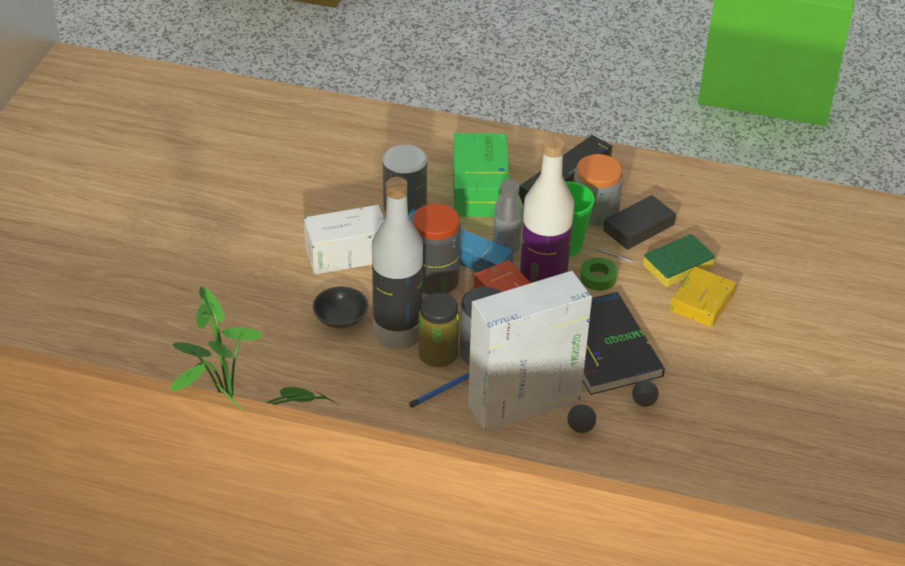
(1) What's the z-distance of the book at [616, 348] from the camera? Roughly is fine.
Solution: 242 cm.
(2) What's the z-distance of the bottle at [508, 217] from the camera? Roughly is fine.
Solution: 253 cm.
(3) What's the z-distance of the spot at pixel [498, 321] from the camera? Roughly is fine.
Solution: 218 cm.
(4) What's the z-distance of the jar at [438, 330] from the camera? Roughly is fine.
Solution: 235 cm.
